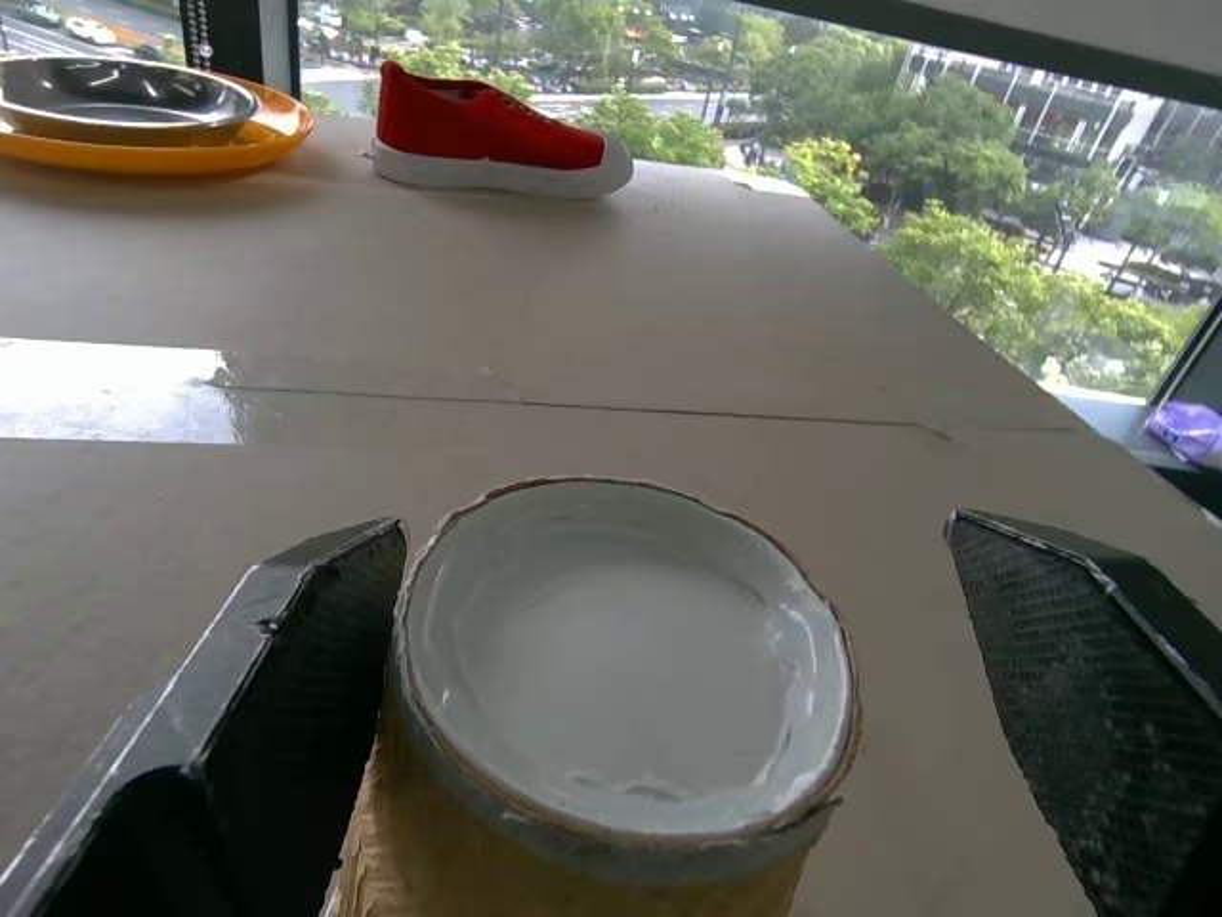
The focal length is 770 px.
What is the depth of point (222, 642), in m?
0.066
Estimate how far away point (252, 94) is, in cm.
50.3
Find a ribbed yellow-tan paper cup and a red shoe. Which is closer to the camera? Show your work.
Ribbed yellow-tan paper cup: at (455, 835), depth ≈ 7.0 cm
Red shoe: at (520, 157), depth ≈ 53.0 cm
Compare the depths: 7.0 < 53.0
Closer to the camera: ribbed yellow-tan paper cup
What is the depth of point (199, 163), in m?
0.438
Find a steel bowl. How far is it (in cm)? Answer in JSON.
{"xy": [86, 100], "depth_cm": 48.5}
